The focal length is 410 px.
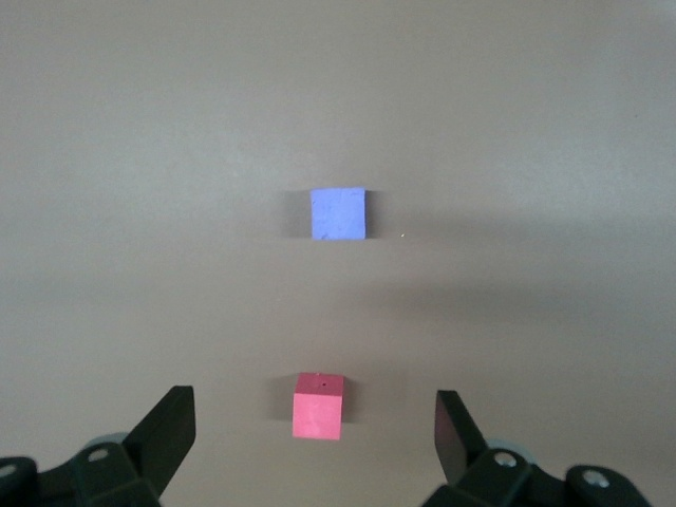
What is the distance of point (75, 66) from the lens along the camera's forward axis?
510 mm

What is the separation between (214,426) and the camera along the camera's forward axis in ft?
1.884

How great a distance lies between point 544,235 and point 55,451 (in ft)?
2.444

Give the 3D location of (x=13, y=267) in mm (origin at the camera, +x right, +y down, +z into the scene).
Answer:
(-443, 13, 548)

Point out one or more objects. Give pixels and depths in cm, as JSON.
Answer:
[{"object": "purple-blue cube", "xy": [338, 214], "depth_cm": 47.2}, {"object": "red-pink cube", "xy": [318, 408], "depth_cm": 50.5}]

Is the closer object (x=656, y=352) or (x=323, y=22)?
(x=323, y=22)

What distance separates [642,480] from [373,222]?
1.719 feet

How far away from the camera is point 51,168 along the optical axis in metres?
0.528

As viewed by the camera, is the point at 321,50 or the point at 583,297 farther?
the point at 583,297

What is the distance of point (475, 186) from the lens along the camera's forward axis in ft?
1.709

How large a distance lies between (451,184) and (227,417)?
0.440 metres

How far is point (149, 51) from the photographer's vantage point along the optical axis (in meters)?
0.506

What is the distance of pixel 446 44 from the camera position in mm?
498

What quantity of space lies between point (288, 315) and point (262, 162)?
0.203 metres

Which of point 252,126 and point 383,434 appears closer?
point 252,126

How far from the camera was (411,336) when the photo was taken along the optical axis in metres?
0.550

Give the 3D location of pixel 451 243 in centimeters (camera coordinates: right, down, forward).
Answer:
(14.3, -1.9, 53.2)

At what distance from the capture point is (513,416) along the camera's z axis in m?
0.562
